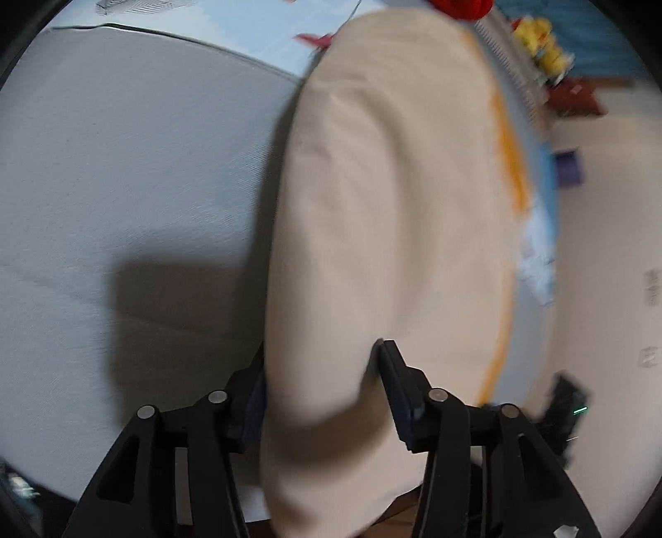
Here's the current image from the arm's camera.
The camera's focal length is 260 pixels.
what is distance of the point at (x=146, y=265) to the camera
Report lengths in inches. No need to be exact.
4 in

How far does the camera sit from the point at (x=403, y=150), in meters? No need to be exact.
0.15 m

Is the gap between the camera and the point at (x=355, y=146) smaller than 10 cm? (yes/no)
No

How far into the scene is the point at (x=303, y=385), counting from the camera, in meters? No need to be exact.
0.10 m

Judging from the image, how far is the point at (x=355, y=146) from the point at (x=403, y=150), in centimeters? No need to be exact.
4 cm

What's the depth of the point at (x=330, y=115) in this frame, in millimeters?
120 mm

